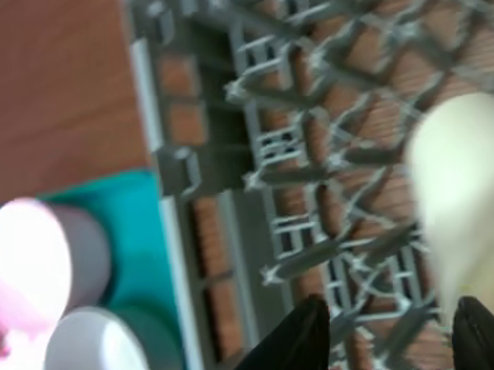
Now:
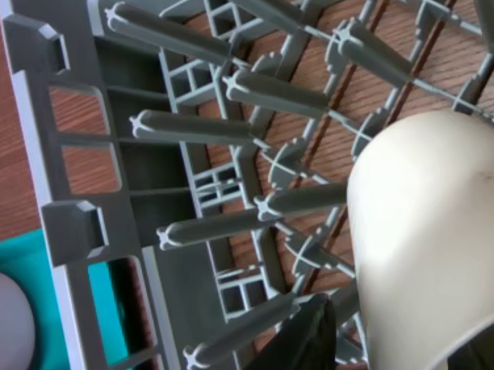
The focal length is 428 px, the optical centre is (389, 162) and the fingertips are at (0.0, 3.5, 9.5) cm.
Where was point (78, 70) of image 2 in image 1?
[178, 41]
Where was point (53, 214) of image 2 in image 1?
[163, 155]
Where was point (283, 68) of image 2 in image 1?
[344, 49]
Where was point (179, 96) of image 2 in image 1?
[250, 67]
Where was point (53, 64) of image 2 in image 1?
[159, 36]
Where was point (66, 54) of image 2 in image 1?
[170, 28]
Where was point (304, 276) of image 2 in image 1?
[350, 224]
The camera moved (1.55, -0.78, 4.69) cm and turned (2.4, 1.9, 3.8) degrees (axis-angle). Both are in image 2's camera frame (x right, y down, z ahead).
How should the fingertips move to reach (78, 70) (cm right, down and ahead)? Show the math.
Match in image 1: (178, 41)
Lens distortion: small
Corrected for the turn = (178, 41) rotated by (-2.4, -1.9, -3.8) degrees = (155, 73)
Parallax in x = 155 − 78 = 77 px
Pixels from centre = 155 − 389 = -234 px
Depth = (focal length × move right − pixels from centre × move ahead) / parallax = (428 × 1.55 − (-234) × 4.69) / 77 = (663.4 − (-1097.46)) / 77 = 1760.86 / 77 = 22.9 cm
Right of the camera ≈ -16.9 cm
Down from the camera ≈ -5.0 cm
From the fingertips = (right, down, depth) − fingertips = (-16.9, -5.0, 22.9) − (0.0, 3.5, 9.5) = (-16.9, -8.5, 13.4) cm
If I closed now, would that point be between the fingertips? no
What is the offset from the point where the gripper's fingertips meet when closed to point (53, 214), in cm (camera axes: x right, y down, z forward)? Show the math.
Match in image 1: (163, 155)
Lens distortion: small
Corrected for the turn = (163, 155) rotated by (-2.4, -1.9, -3.8) degrees = (145, 189)
Parallax in x = 145 − 53 = 92 px
Pixels from centre = 145 − 389 = -244 px
Depth = (focal length × move right − pixels from centre × move ahead) / parallax = (428 × 1.55 − (-244) × 4.69) / 92 = (663.4 − (-1144.36)) / 92 = 1807.76 / 92 = 19.6 cm
Right of the camera ≈ -15.6 cm
Down from the camera ≈ 2.4 cm
From the fingertips = (right, down, depth) − fingertips = (-15.6, 2.4, 19.6) − (0.0, 3.5, 9.5) = (-15.6, -1.1, 10.1) cm
If I closed now, would that point be between the fingertips? no
